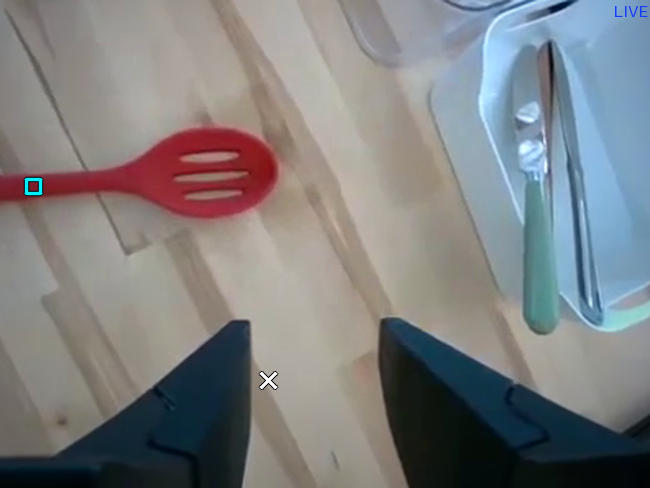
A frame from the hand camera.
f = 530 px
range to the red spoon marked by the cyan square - 0.298 meters
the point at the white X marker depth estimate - 0.345 meters
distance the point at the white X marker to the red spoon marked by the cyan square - 0.187 meters
